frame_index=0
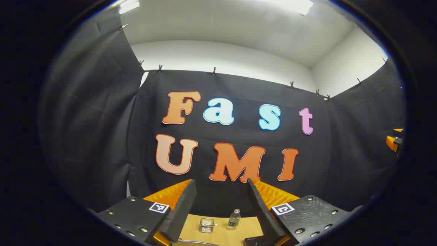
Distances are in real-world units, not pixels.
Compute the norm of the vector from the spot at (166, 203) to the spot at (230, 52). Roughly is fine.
2024 mm
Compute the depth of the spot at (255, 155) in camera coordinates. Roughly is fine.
674 mm
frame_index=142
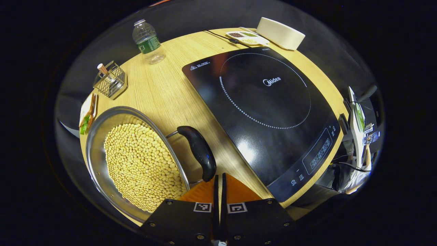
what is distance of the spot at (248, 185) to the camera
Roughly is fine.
161 mm
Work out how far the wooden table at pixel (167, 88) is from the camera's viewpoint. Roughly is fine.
214 mm
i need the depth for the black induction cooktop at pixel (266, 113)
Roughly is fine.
151 mm
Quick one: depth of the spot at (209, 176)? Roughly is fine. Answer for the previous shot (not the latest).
661 mm
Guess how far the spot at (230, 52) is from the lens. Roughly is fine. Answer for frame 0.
1587 mm
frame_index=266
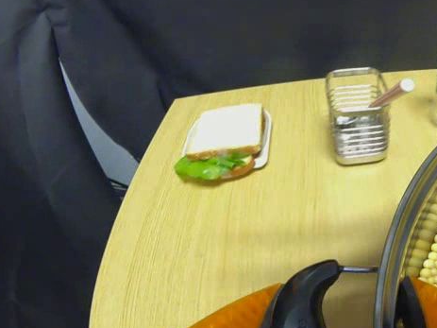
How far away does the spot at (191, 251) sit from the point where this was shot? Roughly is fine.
334 mm
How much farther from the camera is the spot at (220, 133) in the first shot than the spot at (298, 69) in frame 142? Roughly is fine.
515 mm
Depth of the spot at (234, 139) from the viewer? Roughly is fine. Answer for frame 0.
696 mm
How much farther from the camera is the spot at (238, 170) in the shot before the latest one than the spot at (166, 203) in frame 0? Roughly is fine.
87 mm
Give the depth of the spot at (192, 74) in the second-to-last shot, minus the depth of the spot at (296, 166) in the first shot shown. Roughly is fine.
-496 mm
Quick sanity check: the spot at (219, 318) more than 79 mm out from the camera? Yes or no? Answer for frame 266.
yes
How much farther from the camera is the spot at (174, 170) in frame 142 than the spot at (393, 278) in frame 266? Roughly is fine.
53 mm
